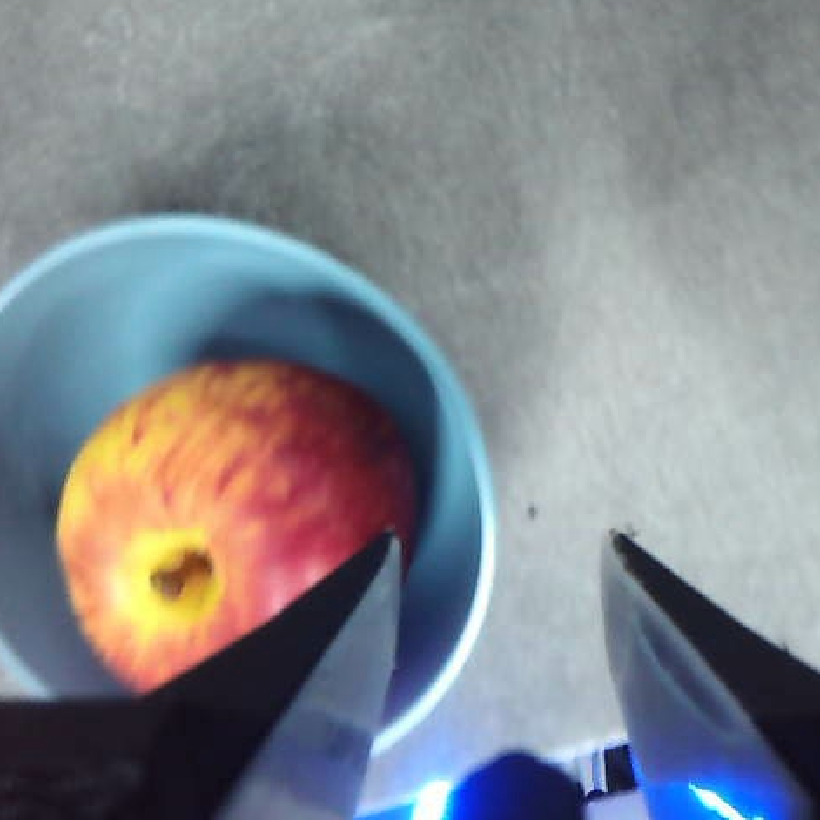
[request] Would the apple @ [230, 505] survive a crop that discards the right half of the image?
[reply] yes
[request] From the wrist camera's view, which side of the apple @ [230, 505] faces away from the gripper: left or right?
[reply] left
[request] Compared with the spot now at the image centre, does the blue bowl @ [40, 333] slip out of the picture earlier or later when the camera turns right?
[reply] earlier
